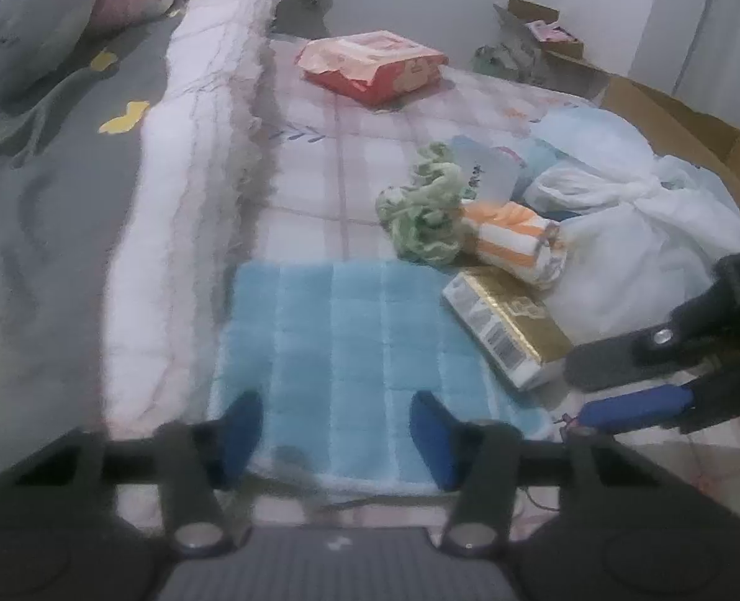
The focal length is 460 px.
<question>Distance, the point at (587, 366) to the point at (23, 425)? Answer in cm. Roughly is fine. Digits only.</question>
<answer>20</answer>
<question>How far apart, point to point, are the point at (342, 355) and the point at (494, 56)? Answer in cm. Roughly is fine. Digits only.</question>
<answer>190</answer>
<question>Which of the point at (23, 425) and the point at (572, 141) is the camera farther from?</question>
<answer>point at (572, 141)</answer>
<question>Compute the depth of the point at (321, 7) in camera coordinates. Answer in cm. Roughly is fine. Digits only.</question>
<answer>167</answer>
